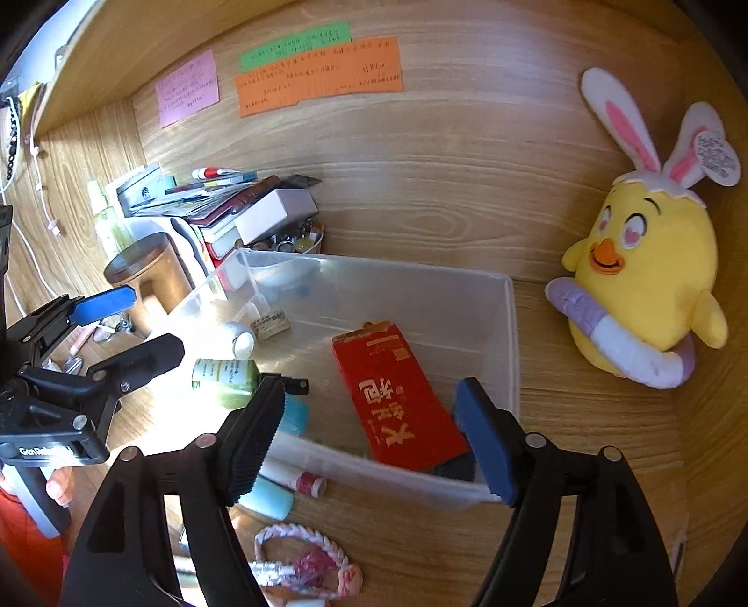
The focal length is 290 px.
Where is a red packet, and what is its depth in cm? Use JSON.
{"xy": [409, 428], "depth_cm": 16.8}
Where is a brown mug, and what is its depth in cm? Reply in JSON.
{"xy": [149, 266], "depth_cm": 22.8}
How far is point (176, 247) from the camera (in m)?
0.28
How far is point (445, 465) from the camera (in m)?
0.15
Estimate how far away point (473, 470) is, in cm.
14.4
